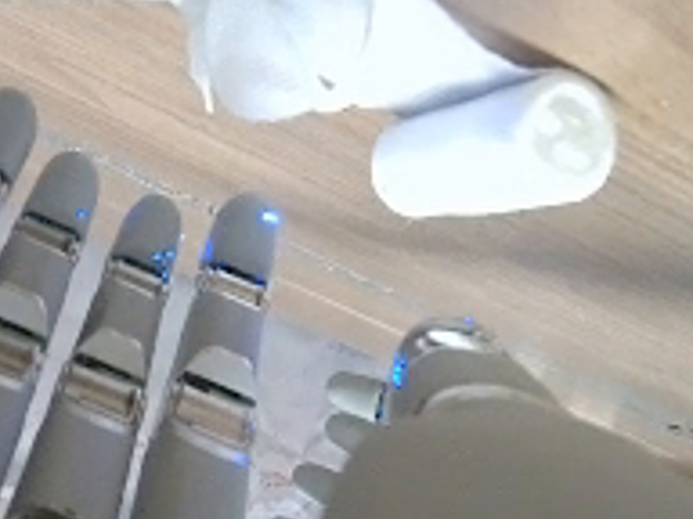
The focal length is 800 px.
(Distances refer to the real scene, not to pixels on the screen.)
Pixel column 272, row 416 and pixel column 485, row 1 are 61.4cm apart.
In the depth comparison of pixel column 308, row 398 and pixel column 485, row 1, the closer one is pixel column 485, row 1.
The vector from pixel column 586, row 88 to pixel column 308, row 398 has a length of 61.0cm.
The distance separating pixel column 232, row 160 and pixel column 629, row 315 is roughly 17.0cm.
